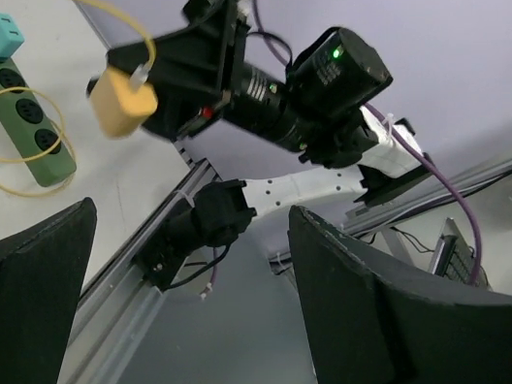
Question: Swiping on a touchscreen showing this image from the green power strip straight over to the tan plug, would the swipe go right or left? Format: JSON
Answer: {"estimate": "right"}

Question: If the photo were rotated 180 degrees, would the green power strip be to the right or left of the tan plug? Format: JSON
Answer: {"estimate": "right"}

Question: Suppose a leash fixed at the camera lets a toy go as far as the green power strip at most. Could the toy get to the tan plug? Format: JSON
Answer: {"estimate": "yes"}

